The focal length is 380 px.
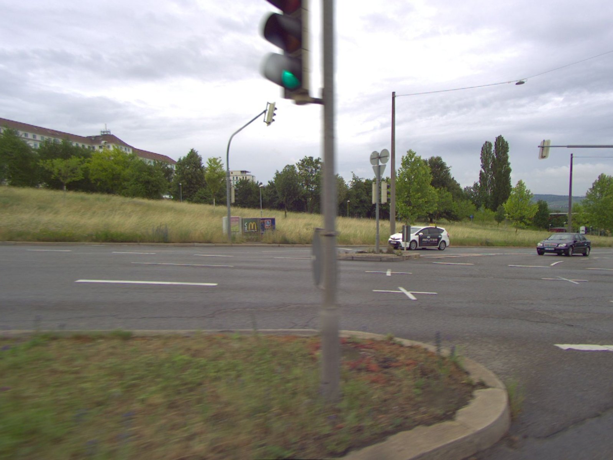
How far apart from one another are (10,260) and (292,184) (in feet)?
125

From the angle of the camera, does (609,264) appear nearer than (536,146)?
Yes

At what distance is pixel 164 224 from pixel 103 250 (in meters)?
9.05

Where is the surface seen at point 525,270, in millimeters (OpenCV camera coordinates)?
(7468, 1332, 13036)

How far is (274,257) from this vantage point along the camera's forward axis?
1329cm

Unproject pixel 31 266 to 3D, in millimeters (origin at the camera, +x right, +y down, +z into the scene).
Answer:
(-6554, 838, 8836)

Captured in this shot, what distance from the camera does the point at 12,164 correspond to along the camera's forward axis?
5753cm

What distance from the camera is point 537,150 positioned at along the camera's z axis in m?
21.8

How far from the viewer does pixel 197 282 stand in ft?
25.9

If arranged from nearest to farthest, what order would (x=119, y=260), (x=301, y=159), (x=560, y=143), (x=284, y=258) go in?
(x=119, y=260)
(x=284, y=258)
(x=560, y=143)
(x=301, y=159)

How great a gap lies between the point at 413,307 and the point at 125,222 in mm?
18149

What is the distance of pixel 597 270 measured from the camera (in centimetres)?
1369

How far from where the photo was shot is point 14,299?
5.88m

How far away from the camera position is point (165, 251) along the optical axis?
45.2ft

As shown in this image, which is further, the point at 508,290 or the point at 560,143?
the point at 560,143

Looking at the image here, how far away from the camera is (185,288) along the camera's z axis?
24.2ft

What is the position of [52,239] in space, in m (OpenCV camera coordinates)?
(-11.29, 0.40, 16.45)

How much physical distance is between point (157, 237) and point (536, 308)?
55.5 feet

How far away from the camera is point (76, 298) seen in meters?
6.12

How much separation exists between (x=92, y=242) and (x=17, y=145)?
185ft

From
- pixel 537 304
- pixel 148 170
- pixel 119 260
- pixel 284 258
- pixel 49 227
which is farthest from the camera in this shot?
pixel 148 170

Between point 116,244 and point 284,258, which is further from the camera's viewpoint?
point 116,244

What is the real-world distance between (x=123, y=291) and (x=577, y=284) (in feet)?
37.7
